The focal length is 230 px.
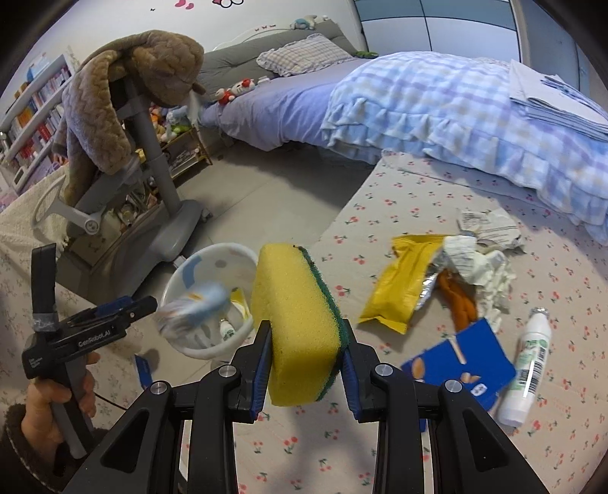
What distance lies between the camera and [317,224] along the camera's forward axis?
31.25 inches

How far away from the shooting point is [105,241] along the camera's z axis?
117.6cm

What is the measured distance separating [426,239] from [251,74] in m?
1.645

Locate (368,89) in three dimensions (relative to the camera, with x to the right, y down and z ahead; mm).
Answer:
(124, -358, 359)

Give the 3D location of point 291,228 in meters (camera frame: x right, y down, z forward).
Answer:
(-0.052, -0.135, 0.812)

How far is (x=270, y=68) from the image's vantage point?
46.33 inches

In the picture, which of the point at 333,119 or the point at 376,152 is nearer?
the point at 333,119

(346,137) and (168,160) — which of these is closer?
(346,137)

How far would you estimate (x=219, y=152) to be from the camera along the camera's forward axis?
1.601m

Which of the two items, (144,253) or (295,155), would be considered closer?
(144,253)

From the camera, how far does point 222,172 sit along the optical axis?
1.322m

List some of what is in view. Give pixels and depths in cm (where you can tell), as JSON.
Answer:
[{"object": "plush toy", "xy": [95, 104]}, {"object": "bin", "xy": [213, 258], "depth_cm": 38.2}, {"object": "floral-cloth table", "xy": [437, 198], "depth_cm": 29.9}, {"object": "yellow wrapper", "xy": [403, 281], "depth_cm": 20.9}, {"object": "white bottle", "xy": [526, 365]}, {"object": "blue box", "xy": [460, 365], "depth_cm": 15.4}]

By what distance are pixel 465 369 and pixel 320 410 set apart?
0.442 ft

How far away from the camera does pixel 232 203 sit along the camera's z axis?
103.9 centimetres

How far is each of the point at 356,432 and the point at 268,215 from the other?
834mm

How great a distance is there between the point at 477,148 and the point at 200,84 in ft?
2.838

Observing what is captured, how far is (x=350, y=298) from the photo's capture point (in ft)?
0.816

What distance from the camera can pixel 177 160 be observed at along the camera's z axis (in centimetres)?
132.9
